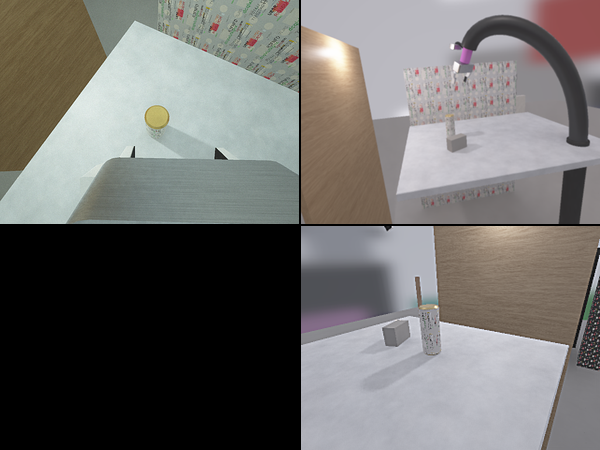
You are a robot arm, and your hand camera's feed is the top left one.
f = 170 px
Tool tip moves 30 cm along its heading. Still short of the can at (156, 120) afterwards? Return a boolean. false
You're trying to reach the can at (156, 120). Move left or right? left
